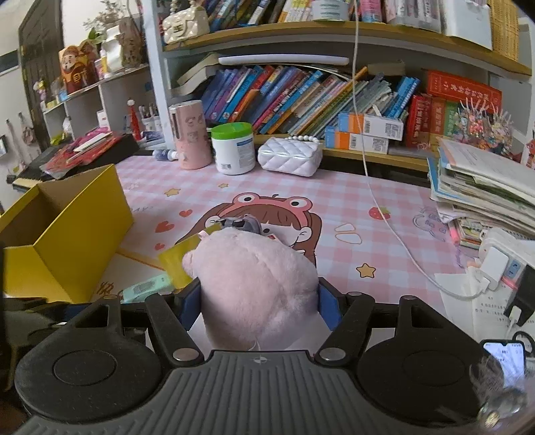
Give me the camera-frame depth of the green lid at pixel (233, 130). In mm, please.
512
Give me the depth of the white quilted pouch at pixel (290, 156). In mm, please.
483
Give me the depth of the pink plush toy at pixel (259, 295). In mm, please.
111
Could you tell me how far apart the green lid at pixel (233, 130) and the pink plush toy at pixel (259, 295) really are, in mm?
465
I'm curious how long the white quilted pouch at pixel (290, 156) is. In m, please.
0.131
